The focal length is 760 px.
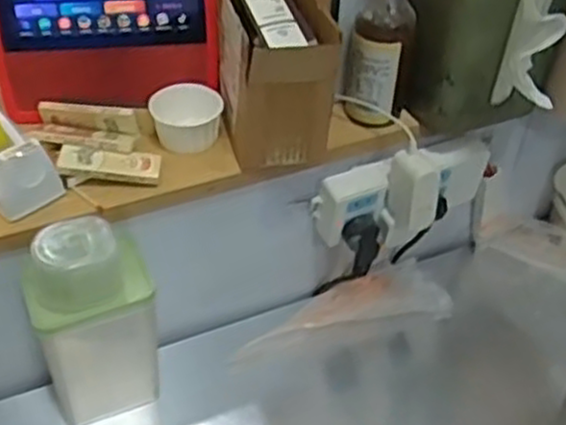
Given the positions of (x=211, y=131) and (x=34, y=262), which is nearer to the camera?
(x=34, y=262)

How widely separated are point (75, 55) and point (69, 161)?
4.77 inches

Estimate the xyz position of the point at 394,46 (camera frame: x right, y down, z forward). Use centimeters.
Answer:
(10.0, -14.9, 68.8)

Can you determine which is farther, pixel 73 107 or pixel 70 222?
pixel 73 107

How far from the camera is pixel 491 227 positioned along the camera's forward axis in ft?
2.918

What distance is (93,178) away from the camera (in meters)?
0.645

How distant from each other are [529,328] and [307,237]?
30.6cm

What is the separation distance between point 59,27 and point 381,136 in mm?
322

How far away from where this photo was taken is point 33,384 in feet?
2.375

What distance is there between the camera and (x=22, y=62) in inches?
27.70

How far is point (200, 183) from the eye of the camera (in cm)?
68.2

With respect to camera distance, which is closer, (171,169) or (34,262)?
(34,262)

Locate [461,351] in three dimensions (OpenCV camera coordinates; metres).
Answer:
(0.224, 0.174, 0.956)

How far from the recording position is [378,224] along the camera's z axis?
0.757 meters

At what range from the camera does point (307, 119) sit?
66.8 centimetres

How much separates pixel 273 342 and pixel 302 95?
0.254 metres

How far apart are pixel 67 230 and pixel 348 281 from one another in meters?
0.341

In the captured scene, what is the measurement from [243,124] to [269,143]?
3.1cm

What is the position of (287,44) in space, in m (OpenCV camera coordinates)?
(0.004, -0.138, 0.627)

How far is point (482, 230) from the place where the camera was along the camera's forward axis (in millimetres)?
889

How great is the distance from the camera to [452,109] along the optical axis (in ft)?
2.378
